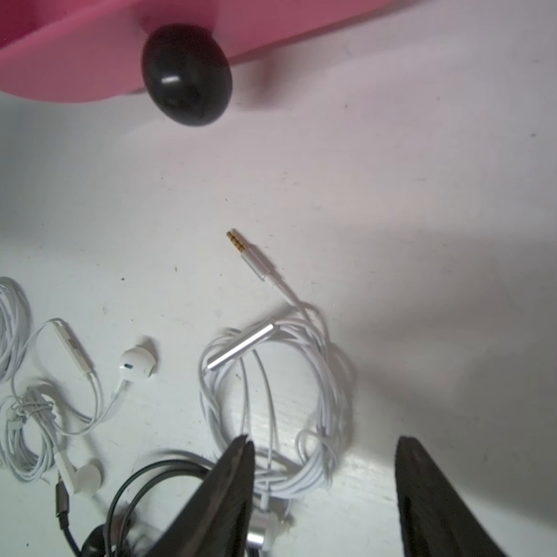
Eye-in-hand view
| fingertip plane to the black knob at (187, 78) | 6.3 cm |
| L/R of the black knob at (187, 78) w.r.t. gripper | left |
| wrist image vertical delta from the gripper axis to the black knob at (187, 78) | 9.7 cm up |
